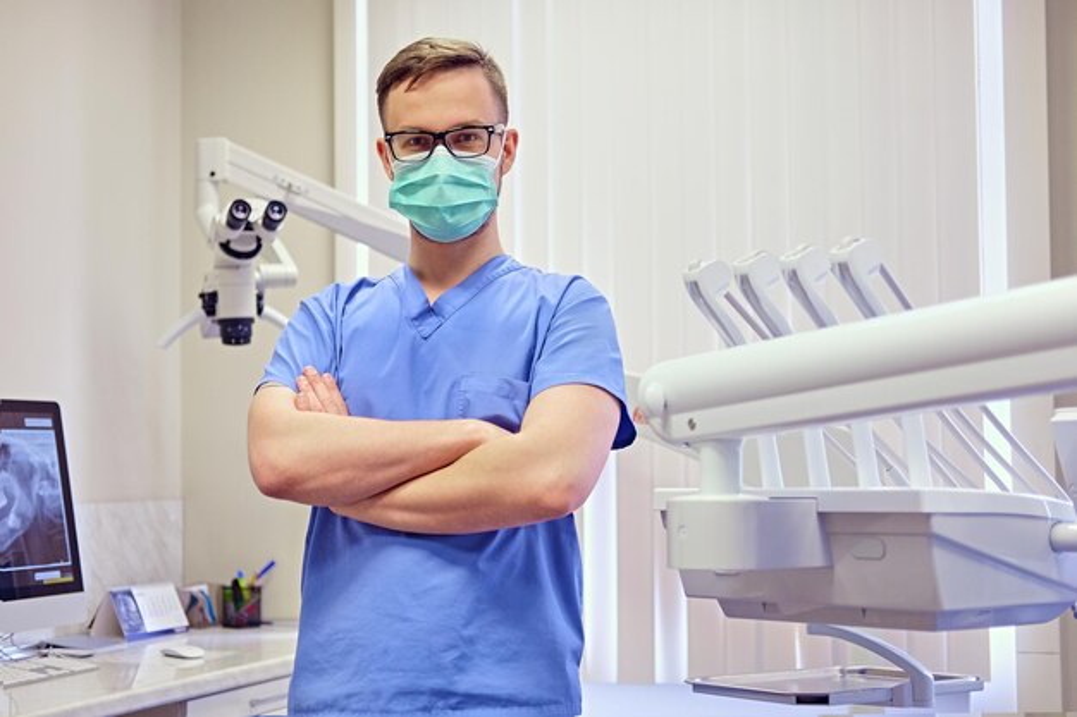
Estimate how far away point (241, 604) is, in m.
3.21
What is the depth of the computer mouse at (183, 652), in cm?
256.8
